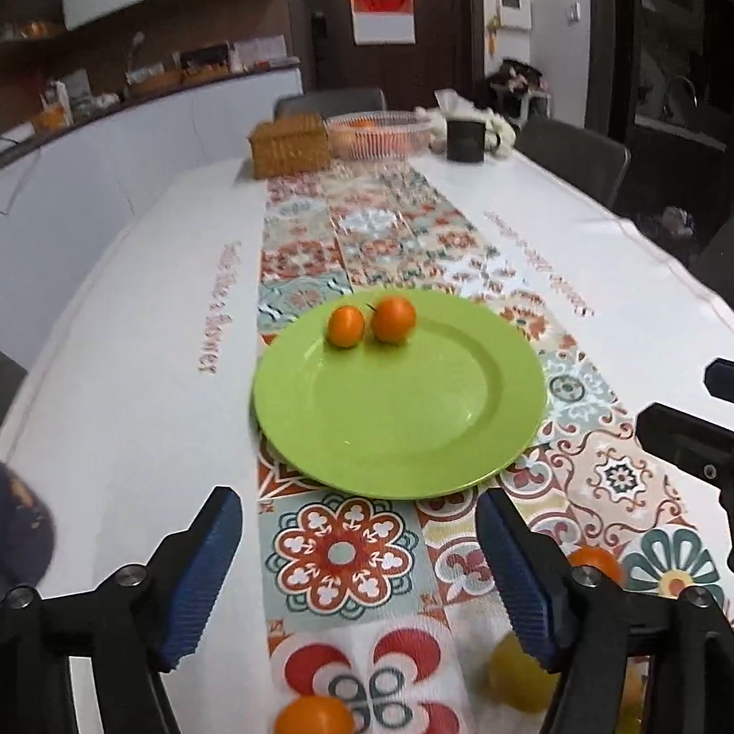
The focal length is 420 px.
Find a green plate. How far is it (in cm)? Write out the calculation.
Location: (425, 417)
Opposite edges: (253, 390), (544, 398)
Size in pixels = √((544 − 253)² + (398 − 390)²) = 291 px
Real size ≈ 21.4 cm
Distance = focal length × real size / size in pixels = 420 × 21.4 / 291 = 30.9 cm
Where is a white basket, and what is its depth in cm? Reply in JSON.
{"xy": [388, 132], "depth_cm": 75.1}
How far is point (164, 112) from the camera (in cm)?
139.2
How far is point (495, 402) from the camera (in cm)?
29.6
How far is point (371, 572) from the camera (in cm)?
22.4
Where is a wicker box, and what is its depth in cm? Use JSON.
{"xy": [293, 144], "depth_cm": 72.4}
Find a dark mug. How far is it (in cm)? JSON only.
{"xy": [463, 132], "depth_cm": 73.3}
